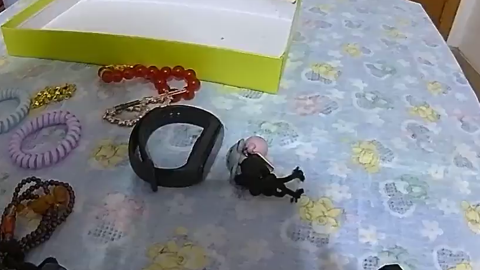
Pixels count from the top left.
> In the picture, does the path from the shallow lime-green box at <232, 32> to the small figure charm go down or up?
down
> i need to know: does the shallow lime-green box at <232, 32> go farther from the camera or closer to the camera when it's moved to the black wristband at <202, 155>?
closer
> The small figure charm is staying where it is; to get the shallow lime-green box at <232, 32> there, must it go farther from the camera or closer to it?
closer
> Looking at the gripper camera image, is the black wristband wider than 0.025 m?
yes
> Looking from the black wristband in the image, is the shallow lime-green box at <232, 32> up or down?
up
